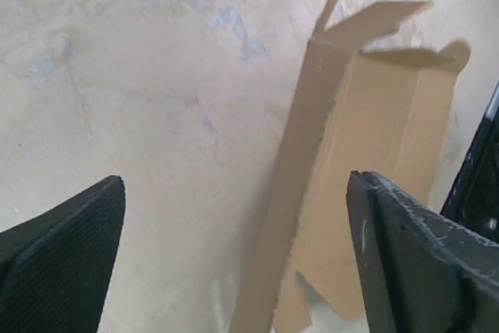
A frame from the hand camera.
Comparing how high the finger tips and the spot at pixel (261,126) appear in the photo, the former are lower.
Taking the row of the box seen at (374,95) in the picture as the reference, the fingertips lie below it.
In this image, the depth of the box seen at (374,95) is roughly 40.0cm.
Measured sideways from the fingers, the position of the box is 9.4cm right.
